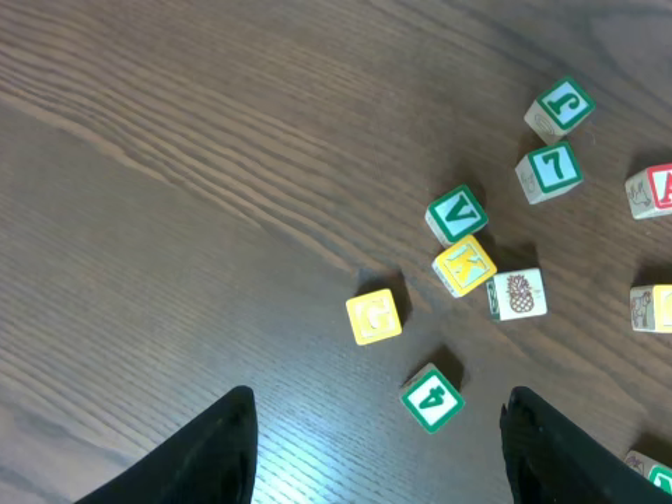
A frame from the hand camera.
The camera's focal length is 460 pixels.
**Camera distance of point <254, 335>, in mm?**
330 millimetres.

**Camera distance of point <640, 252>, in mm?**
302 millimetres.

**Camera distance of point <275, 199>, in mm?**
342 millimetres.

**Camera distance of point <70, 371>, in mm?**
344 millimetres.

